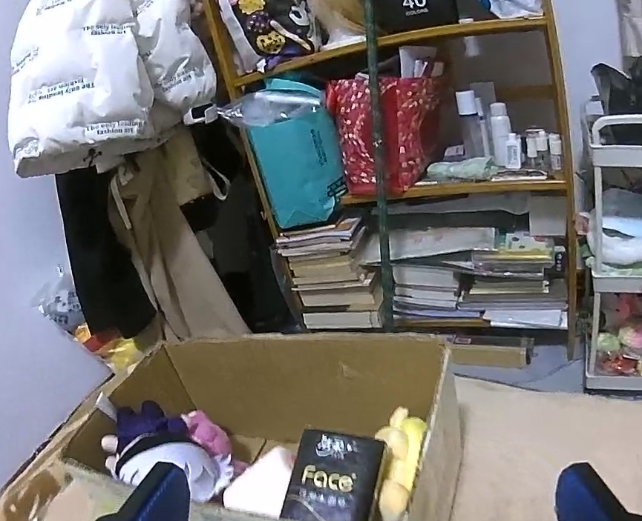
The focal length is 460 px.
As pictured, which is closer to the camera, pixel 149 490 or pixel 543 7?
pixel 149 490

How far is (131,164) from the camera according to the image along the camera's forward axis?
1008 mm

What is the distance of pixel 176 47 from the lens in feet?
2.816

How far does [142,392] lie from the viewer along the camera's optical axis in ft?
1.140

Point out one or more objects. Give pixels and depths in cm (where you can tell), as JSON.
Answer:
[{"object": "purple-haired plush doll", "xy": [168, 447], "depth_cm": 27.0}, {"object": "yellow plush", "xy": [405, 454]}]

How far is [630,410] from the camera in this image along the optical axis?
29.7 cm

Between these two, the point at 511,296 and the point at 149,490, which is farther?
the point at 511,296

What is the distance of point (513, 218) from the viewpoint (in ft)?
3.156

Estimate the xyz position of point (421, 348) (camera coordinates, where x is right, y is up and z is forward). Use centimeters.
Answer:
(6.5, -5.6, 28.6)

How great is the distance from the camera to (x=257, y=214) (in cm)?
121.1

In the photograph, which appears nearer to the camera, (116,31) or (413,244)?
(116,31)

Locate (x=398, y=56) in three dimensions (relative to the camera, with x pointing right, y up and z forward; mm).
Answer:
(142, 414, 849)

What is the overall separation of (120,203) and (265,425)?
828mm

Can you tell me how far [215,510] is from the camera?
0.197 meters

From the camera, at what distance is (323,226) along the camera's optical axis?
1045 mm

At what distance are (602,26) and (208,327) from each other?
125.6 cm

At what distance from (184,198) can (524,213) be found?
2.610 feet

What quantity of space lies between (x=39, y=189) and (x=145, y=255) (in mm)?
416
